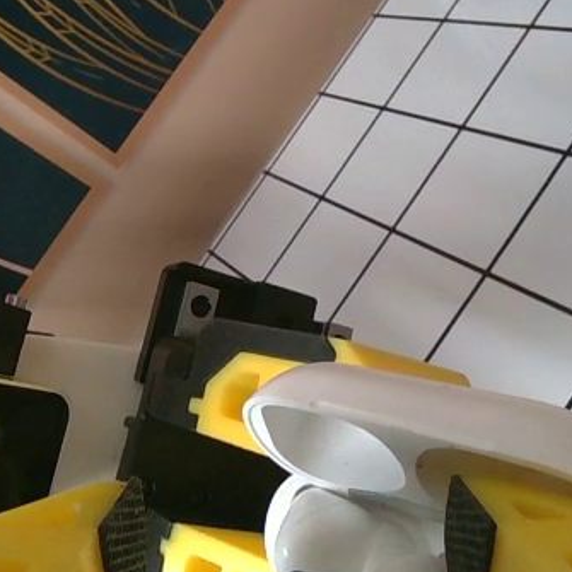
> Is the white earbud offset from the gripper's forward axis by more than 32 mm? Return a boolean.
False
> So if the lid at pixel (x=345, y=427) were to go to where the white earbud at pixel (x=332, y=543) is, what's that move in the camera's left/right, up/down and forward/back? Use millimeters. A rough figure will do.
Left: 2 mm, down: 19 mm and forward: 4 mm.
